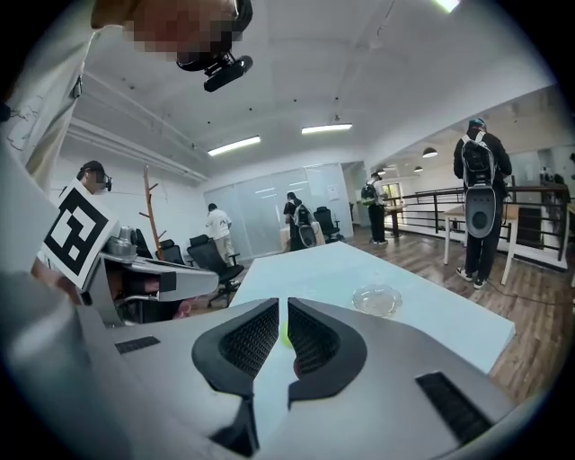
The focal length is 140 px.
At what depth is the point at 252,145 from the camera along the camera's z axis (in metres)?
3.33

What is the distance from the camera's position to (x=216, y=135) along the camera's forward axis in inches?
106.50

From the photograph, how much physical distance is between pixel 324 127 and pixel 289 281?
302.6 centimetres

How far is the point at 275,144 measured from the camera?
336.2 centimetres

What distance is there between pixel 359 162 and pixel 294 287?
4277mm

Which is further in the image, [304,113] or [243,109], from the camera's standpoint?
[304,113]

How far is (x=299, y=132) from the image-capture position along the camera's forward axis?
3.28 metres

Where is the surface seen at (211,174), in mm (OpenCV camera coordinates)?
(-2128, -1619, 3452)

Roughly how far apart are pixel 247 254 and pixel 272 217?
1.28 m

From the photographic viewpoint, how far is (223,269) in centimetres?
200.3

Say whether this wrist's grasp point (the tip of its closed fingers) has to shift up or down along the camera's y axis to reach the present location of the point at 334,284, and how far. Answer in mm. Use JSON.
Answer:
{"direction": "down", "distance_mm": 179}

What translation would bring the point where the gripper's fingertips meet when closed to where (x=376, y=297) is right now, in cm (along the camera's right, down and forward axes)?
(30.9, 16.9, 26.7)

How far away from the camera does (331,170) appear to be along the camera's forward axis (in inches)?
137.56

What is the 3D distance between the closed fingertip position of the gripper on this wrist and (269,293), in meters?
0.54

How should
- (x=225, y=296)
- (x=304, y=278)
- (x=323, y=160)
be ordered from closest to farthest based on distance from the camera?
(x=304, y=278)
(x=225, y=296)
(x=323, y=160)

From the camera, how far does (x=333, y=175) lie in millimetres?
3511

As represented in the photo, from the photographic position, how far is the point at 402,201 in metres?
2.76

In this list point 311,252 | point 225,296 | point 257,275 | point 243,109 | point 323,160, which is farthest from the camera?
point 323,160

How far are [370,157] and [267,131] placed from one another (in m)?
2.93

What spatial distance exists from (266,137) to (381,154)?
10.152 feet

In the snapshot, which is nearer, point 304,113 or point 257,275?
point 257,275

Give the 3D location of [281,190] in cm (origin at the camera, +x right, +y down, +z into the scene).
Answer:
(-11.0, -110.8, 356.6)

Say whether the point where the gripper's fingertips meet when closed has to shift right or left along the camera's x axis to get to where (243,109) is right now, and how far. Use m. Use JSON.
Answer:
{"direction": "left", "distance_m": 0.895}

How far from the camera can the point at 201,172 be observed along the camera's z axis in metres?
3.40

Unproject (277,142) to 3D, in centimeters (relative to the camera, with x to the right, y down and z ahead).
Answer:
(-23.6, -245.1, 335.5)

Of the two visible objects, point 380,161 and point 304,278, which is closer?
point 304,278

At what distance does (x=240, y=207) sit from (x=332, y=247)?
10.210 ft
